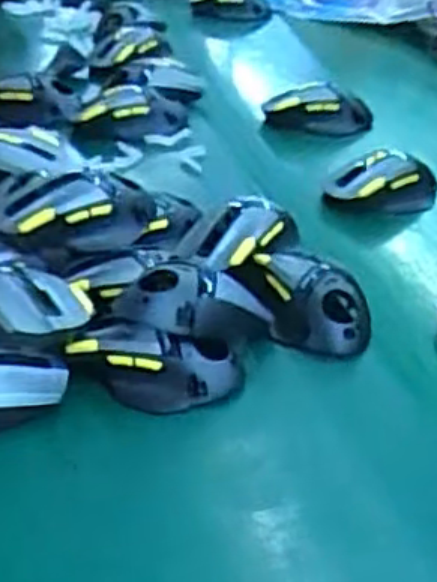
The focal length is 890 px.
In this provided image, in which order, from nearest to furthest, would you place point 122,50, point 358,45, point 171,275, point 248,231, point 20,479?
point 20,479
point 171,275
point 248,231
point 122,50
point 358,45

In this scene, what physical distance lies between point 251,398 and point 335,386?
60 millimetres

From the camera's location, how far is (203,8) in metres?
1.32

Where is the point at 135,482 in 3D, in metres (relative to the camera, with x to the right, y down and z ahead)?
(-0.047, 0.109, 0.499)

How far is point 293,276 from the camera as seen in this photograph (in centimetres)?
62.1

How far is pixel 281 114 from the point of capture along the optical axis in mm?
937

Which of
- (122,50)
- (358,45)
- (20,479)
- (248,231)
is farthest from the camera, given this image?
(358,45)

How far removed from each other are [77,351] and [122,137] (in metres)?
0.38

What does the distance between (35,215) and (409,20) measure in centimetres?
79.3

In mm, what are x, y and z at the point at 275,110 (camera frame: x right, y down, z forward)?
(59, -185, 941)

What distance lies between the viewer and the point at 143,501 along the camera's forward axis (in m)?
0.49

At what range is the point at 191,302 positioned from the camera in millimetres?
547

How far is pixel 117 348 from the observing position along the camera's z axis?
552mm

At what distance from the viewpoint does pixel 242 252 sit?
66.0cm

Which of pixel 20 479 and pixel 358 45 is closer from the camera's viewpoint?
pixel 20 479

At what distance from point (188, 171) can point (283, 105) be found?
0.535ft

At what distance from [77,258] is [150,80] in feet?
1.22

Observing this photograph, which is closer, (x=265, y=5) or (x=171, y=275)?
(x=171, y=275)

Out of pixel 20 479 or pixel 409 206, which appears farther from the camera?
pixel 409 206

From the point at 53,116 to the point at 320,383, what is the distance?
1.624 feet

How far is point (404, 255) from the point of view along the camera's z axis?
75.2 centimetres

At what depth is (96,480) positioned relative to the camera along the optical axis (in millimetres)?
501

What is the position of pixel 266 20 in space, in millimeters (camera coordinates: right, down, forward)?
(70, -383, 1318)
